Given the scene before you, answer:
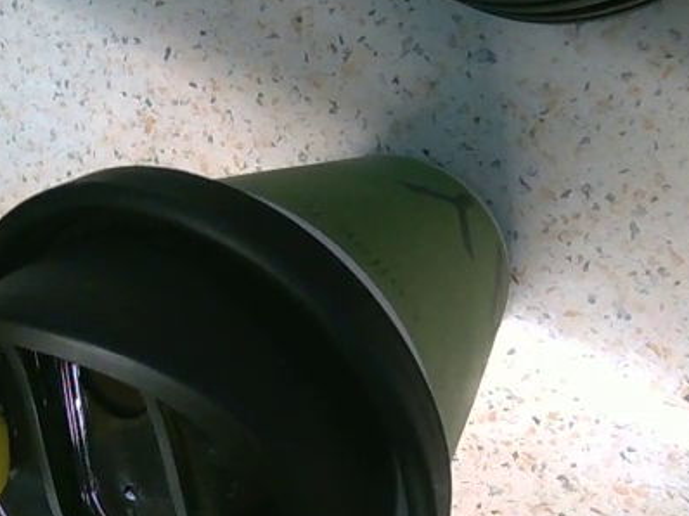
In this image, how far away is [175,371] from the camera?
0.244ft

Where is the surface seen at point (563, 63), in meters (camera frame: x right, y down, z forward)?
(0.052, -0.046, 0.166)

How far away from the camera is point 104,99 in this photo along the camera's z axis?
0.754 ft

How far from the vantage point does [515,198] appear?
18.0 cm

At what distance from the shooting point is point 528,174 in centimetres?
17.6

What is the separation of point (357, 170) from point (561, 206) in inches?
2.32

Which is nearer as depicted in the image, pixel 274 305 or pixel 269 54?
pixel 274 305

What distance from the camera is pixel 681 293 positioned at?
16.8 centimetres

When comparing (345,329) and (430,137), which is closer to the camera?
(345,329)

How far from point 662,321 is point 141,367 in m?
0.142

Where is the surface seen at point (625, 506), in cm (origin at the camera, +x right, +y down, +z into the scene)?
(8.1, 7.1, 19.1)

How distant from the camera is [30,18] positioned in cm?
23.4

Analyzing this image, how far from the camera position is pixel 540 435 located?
0.196m

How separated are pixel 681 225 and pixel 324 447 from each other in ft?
0.403

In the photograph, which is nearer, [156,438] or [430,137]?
[156,438]

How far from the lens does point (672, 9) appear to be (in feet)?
0.502

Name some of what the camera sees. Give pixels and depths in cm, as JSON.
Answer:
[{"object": "speckled tabletop", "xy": [120, 40], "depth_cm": 22.0}, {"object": "takeout coffee", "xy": [414, 265], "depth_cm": 11.3}]

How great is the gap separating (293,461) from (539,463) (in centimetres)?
14.4
